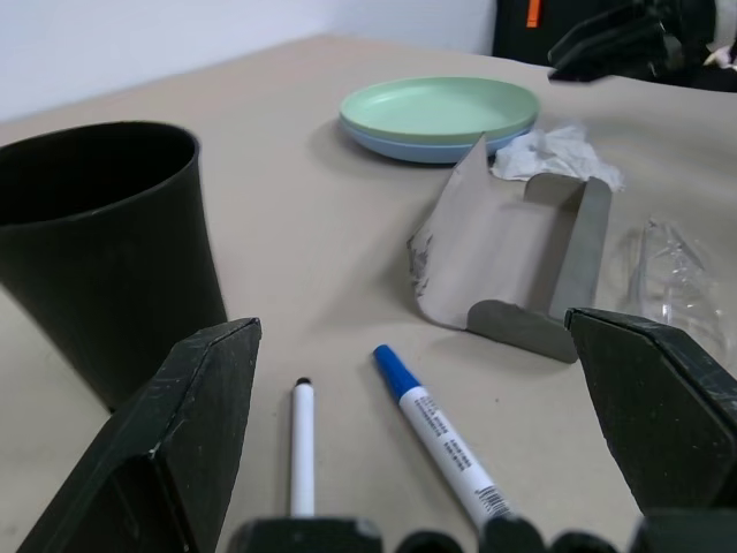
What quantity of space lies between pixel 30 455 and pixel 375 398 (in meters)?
0.141

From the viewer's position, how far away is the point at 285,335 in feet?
0.736

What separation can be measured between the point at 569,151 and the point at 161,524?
0.373m

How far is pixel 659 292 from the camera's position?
23.8 cm

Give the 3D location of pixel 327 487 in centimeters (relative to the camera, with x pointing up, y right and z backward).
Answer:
(-7.7, -1.5, -16.6)

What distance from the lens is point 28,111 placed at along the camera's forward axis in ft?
1.768

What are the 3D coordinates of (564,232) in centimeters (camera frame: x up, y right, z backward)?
(2.9, 12.2, -28.2)

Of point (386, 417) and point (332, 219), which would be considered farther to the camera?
point (332, 219)

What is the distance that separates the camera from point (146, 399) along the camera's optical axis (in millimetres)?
64

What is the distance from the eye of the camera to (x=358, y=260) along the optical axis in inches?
10.52

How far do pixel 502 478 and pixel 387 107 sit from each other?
38.1 centimetres

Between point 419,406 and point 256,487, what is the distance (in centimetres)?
7.0

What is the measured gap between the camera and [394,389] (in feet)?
0.637

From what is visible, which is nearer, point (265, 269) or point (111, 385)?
point (111, 385)

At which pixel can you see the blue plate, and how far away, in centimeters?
(377, 143), 36.5 centimeters

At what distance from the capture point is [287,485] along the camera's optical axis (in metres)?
0.168

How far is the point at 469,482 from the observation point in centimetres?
16.0

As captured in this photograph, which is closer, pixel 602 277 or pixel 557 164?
pixel 602 277
